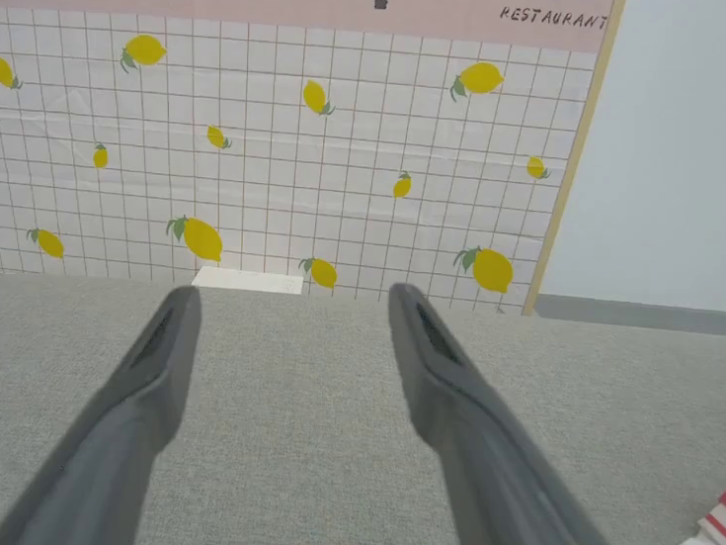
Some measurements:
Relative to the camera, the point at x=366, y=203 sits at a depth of 94.7 cm.
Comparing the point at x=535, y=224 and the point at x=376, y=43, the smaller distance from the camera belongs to the point at x=376, y=43.
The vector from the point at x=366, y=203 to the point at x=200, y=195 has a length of 33.1 cm.
